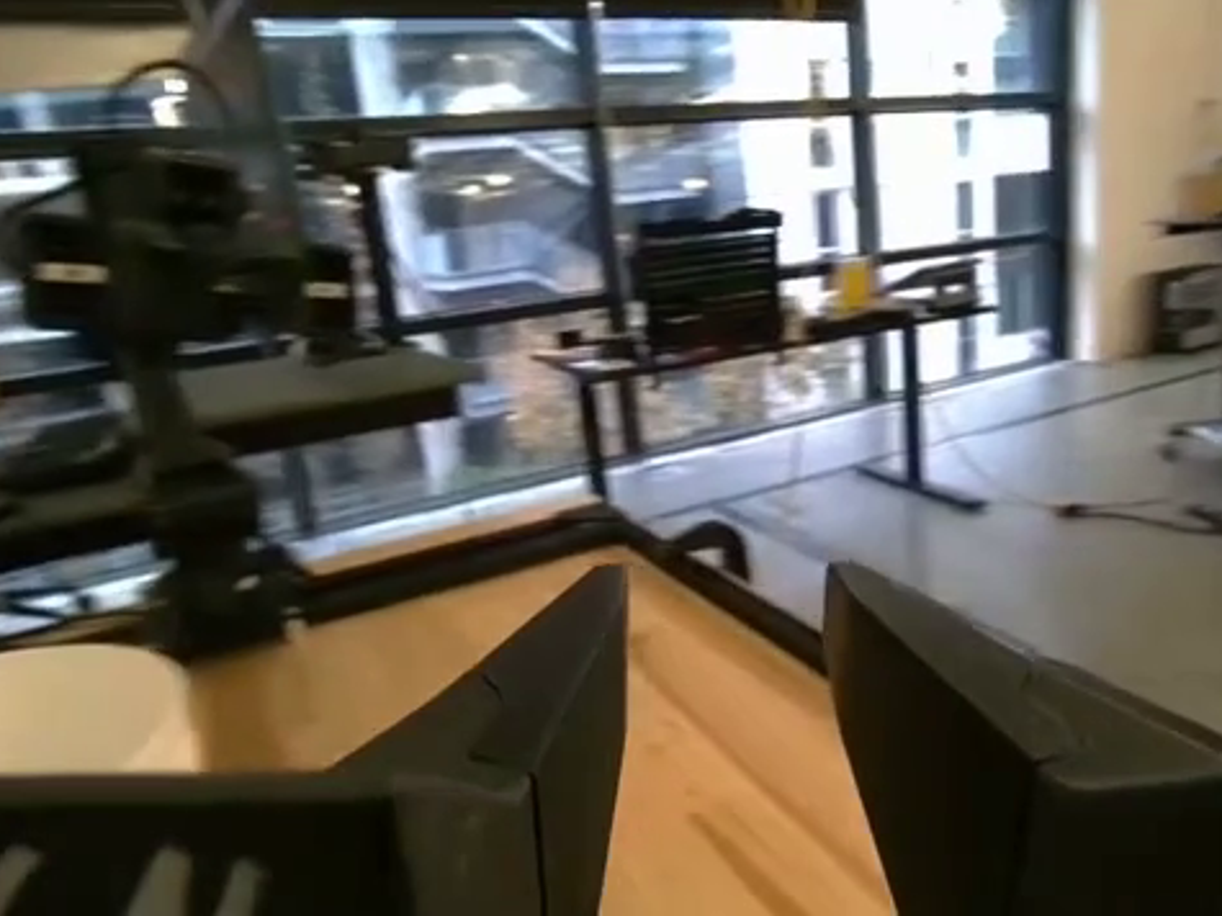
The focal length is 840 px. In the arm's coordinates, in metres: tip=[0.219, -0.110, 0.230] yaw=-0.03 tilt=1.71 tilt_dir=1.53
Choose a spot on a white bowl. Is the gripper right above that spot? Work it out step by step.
White bowl: pixel (63, 708)
Spot straight below the gripper: below the image
Gap right in the image: about -0.264 m
Gap up in the image: about 0.201 m
Image right, in the arm's axes = (cos(yaw), sin(yaw)) = (cos(-0.03), sin(-0.03)) = (1.000, -0.030)
Image up, in the arm's axes = (-sin(yaw), cos(yaw)) = (0.030, 1.000)
Move = gap right * image right + gap up * image up = -0.264 * (1.000, -0.030) + 0.201 * (0.030, 1.000) = (-0.258, 0.209) m
Target = tip + move = (0.219, -0.110) + (-0.258, 0.209) = (-0.039, 0.099) m
Length of the move = sqrt((-0.258)^2 + 0.209^2) = 0.332 m
Lined up (within 0.02 m)? 0.332 >= 0.02, so no
